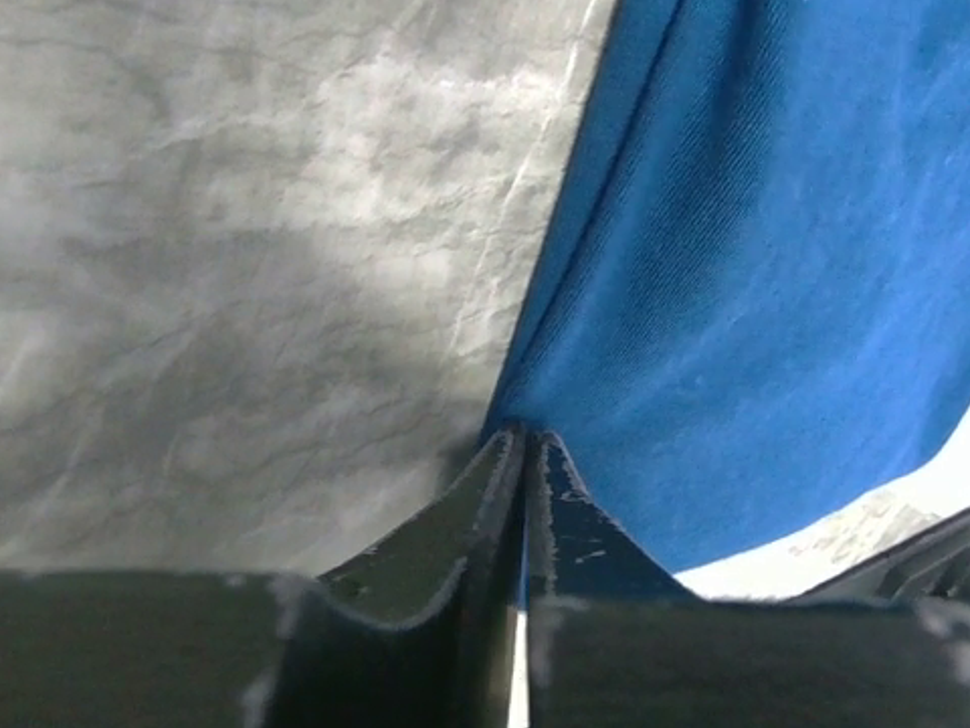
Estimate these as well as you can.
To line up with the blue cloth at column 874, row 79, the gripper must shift right.
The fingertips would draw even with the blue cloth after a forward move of 2.3 inches.
